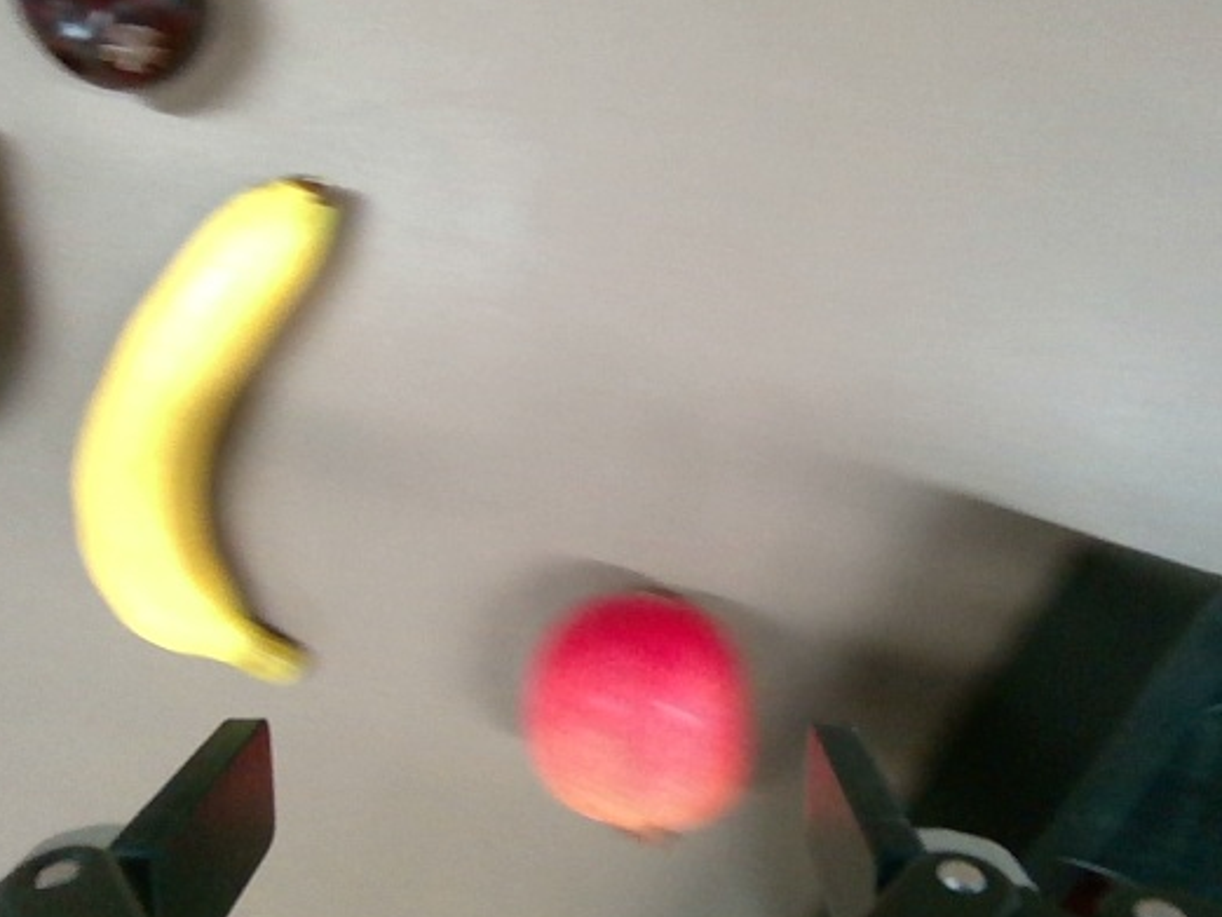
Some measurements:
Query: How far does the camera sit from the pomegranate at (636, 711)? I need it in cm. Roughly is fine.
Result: 28
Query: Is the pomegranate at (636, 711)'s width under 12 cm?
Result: yes
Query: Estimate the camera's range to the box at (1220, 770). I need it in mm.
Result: 339
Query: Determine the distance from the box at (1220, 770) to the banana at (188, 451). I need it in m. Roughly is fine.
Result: 0.40
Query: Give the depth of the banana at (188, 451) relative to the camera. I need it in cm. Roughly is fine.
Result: 33
